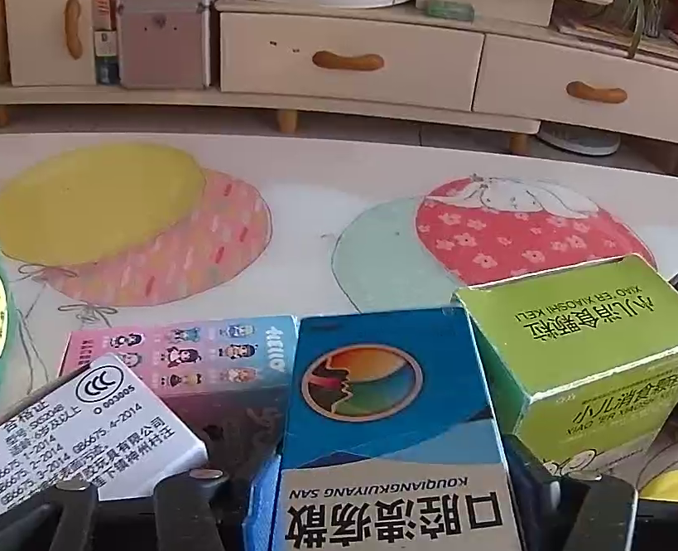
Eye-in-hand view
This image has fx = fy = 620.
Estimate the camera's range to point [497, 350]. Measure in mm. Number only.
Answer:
172
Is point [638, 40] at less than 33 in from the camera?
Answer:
nope
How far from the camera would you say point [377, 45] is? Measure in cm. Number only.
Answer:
115.7
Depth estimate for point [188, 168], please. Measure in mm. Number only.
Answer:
374
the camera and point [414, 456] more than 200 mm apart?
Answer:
nope
